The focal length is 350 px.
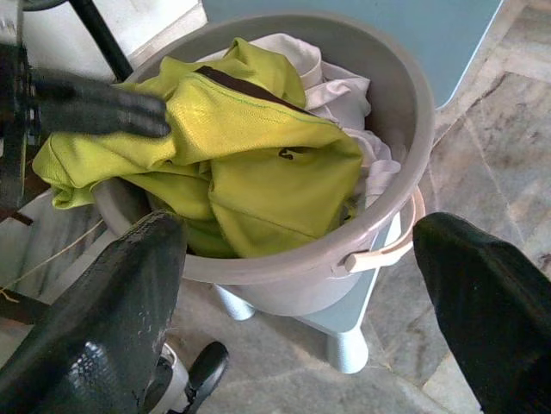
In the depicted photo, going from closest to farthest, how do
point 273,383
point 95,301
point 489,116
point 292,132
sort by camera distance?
point 95,301 < point 292,132 < point 273,383 < point 489,116

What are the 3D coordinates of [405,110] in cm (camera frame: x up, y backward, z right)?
(8.5, -31.6, 11.9)

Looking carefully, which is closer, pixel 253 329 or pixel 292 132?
pixel 292 132

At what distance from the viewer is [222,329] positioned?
0.81m

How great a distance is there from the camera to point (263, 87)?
0.30 metres

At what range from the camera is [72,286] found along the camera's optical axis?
0.07 m

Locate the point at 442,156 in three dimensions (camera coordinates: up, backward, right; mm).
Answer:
(129, -948, 462)

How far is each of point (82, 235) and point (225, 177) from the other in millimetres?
936

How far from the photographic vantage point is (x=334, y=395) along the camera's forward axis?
702mm

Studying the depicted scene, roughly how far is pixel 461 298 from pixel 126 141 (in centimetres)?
28.0

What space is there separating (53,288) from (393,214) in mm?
1045

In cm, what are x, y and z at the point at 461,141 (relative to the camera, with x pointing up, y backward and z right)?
(17.1, -96.1, 51.9)

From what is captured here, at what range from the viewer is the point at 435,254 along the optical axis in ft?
0.29

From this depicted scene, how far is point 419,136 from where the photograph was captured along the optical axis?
27.3 cm

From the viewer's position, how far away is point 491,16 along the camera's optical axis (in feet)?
1.12

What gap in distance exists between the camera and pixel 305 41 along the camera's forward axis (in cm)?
40.6

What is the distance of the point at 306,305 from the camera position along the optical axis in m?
0.46

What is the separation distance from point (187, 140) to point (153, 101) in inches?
1.66

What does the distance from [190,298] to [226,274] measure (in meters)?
0.68

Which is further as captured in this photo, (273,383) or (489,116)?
(489,116)

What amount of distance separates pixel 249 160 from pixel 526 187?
0.85 metres

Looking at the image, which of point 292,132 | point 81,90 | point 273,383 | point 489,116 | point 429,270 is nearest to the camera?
point 429,270

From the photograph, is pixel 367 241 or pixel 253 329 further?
pixel 253 329
